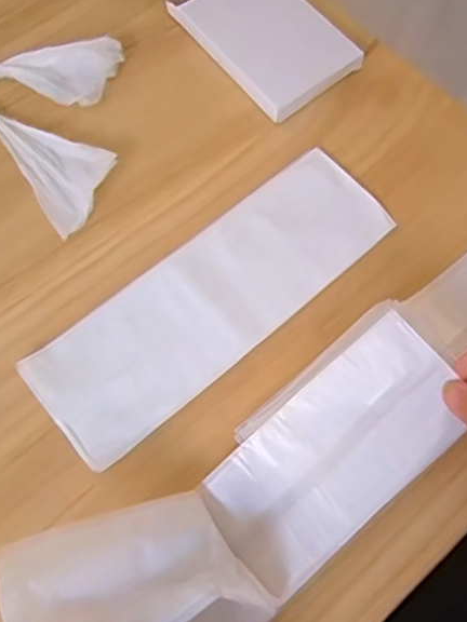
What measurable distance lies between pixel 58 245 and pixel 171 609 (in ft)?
0.797

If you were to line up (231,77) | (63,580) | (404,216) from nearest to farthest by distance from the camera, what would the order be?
(63,580)
(404,216)
(231,77)

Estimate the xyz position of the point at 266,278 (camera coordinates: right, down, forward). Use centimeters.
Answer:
(2.3, -2.3, 42.6)

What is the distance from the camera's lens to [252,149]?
1.518ft

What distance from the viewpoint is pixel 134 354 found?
0.404m

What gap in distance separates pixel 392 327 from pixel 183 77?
271 millimetres

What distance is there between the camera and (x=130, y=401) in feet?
1.300

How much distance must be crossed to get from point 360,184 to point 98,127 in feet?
0.644

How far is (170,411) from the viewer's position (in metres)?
0.395

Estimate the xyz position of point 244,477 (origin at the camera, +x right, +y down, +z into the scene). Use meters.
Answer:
(0.007, 0.094, 0.366)

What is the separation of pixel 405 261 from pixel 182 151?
180mm

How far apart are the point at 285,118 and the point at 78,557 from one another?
319 mm

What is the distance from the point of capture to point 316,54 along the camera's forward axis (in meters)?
0.466

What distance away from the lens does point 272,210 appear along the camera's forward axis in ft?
1.450

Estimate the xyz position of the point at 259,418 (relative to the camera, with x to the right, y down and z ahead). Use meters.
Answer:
(0.017, 0.065, 0.390)

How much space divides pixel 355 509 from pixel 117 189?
0.265 metres

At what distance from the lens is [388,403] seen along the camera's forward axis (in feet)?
1.154

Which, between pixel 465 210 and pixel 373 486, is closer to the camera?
pixel 373 486

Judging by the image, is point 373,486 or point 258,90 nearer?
point 373,486

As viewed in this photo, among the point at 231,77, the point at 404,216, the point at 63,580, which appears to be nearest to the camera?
the point at 63,580

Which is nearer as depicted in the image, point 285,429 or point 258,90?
point 285,429

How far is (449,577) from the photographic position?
1.316 feet

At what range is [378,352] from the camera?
35.1cm
